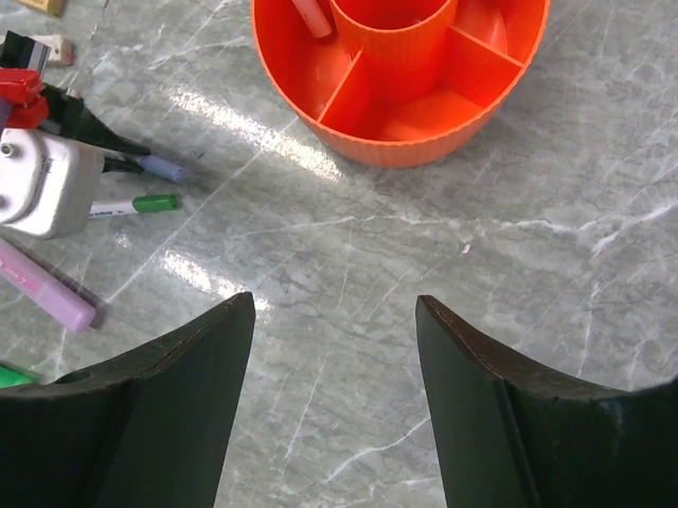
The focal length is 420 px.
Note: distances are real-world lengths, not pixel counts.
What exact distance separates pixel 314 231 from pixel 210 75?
0.477 ft

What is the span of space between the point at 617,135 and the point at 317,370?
267 millimetres

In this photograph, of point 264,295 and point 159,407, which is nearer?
point 159,407

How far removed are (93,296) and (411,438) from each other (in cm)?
27.1

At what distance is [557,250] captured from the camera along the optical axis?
0.29 m

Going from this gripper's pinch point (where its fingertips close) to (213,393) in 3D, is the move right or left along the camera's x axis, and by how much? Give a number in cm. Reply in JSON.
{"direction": "left", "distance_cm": 2.8}

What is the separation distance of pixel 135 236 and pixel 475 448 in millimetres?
318

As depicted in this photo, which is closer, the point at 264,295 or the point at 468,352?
the point at 468,352

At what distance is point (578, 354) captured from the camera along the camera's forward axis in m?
0.28

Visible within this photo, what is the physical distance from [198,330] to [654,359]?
0.30m

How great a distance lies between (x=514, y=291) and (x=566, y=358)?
0.06 metres

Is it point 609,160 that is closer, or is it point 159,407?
point 159,407

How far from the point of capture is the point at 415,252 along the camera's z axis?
0.979 ft

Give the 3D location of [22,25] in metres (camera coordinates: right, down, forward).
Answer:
(-0.266, -0.186, 0.338)

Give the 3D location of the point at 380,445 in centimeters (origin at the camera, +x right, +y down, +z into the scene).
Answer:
(2.5, 14.1, 30.3)

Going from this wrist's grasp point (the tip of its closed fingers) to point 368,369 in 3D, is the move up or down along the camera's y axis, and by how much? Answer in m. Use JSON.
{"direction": "down", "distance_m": 0.068}

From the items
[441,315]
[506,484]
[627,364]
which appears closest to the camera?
[506,484]

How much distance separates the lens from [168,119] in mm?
323

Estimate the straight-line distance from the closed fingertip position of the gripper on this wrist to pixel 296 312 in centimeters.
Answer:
16.6

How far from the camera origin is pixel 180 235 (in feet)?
1.06

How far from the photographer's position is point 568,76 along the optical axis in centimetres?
28.4

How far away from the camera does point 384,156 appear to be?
0.772 feet

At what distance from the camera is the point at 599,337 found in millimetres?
283

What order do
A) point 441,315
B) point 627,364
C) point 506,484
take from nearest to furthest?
point 506,484, point 441,315, point 627,364

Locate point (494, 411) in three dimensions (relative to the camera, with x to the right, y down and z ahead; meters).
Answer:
(0.024, 0.026, 0.067)

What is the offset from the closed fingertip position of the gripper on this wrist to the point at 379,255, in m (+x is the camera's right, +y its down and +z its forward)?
(0.029, -0.016, 0.153)

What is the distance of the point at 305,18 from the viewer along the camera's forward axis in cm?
25.0
